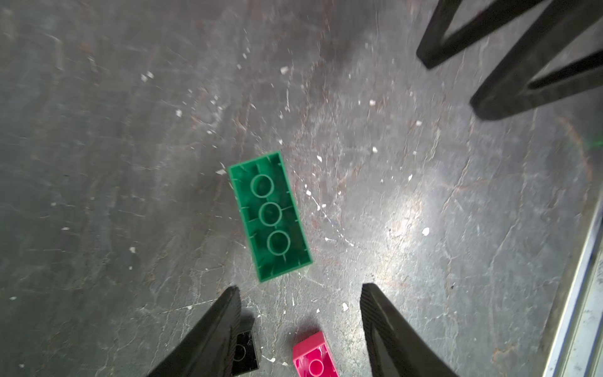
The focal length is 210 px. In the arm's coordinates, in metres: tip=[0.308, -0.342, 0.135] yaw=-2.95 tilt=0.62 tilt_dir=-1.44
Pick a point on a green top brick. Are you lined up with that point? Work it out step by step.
Green top brick: at (258, 177)
Where the gripper would land if it went straight down: (296, 252)
Gap right in the picture ≈ -0.022 m
Gap up in the picture ≈ 0.055 m
Picture right, in the arm's axes = (cos(yaw), sin(yaw)) = (cos(-2.95), sin(-2.95)) = (-0.982, -0.190)
Picture up, in the arm's axes = (-sin(yaw), cos(yaw)) = (0.190, -0.982)
Move = gap right · picture right + gap up · picture up = -0.022 · (-0.982, -0.190) + 0.055 · (0.190, -0.982) = (0.032, -0.050) m
Target = tip + move = (0.308, -0.342) + (0.032, -0.050) = (0.340, -0.392) m
Length of the move = √(0.032² + (-0.050)²) = 0.059 m
Lined up (within 0.02 m)? 0.059 ≥ 0.02, so no
